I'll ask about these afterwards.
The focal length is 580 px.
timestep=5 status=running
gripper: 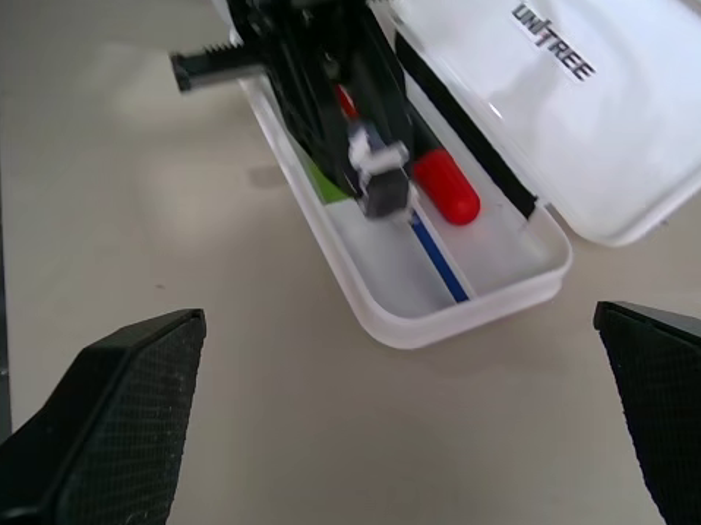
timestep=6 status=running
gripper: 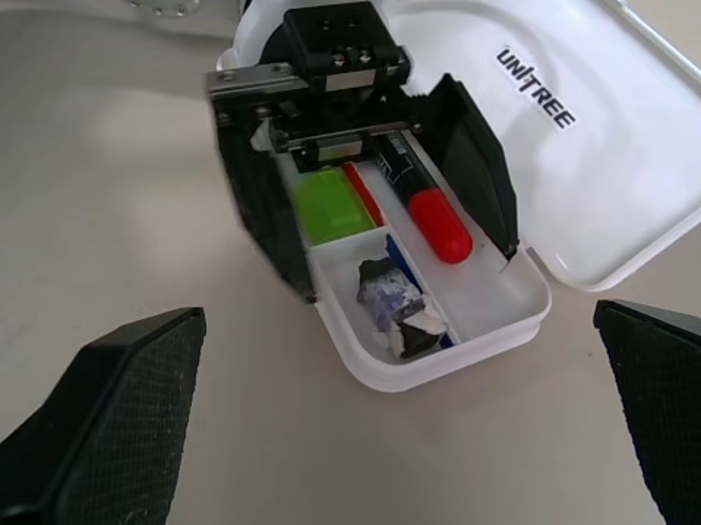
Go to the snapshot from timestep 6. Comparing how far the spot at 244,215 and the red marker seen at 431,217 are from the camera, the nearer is the spot at 244,215.
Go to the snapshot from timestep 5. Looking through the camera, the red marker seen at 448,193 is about 25 centimetres away.
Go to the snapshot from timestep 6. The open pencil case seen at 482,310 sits 24 centimetres from the camera.
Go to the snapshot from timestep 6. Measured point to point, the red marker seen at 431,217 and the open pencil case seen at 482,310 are 4 centimetres apart.
